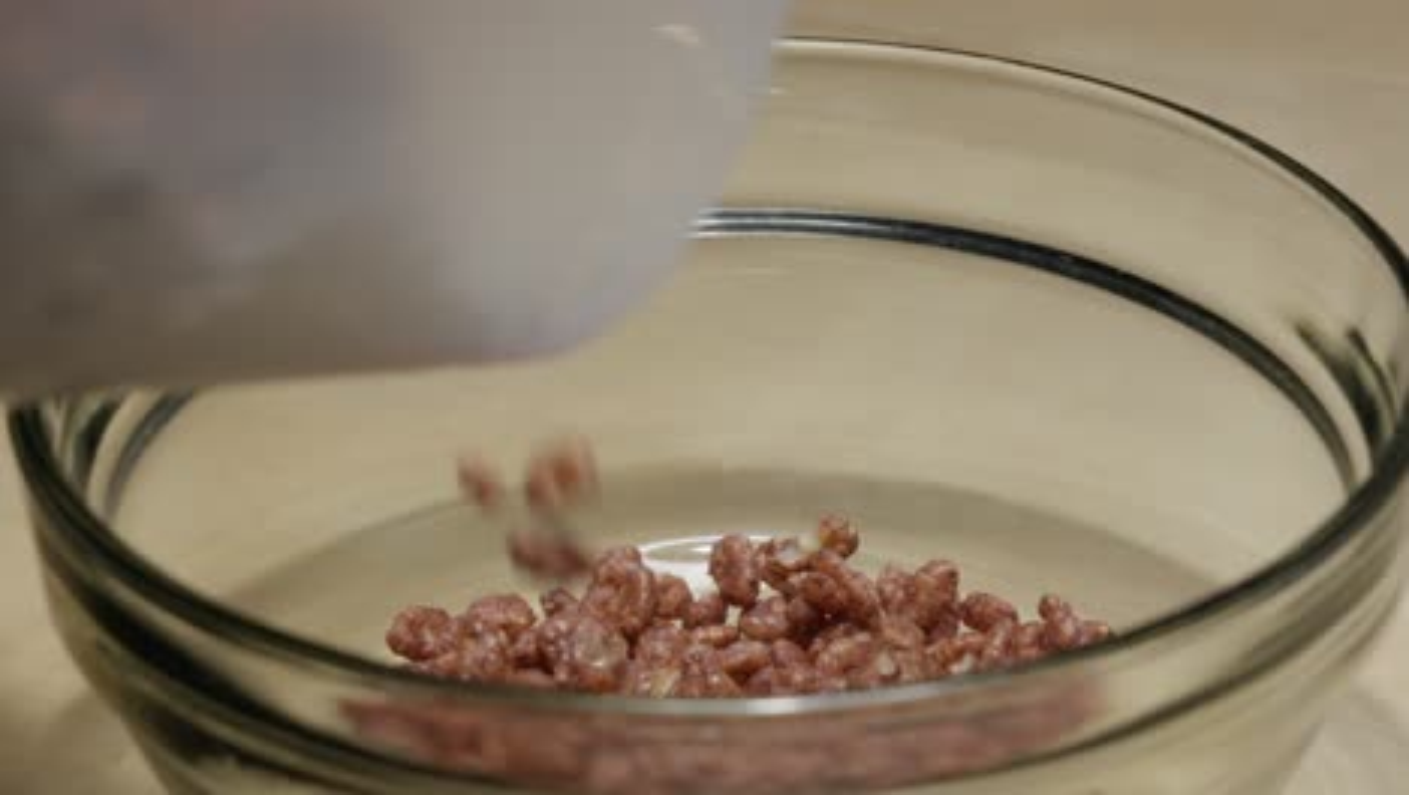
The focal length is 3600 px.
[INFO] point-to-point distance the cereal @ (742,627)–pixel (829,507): 3.6 centimeters
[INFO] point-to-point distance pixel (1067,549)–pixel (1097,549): 0.5 centimeters
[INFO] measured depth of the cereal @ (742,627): 50.4 centimeters
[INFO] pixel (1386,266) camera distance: 47.0 centimeters
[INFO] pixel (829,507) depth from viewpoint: 53.4 centimeters
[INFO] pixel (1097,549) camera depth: 51.9 centimeters
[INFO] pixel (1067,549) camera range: 52.1 centimeters
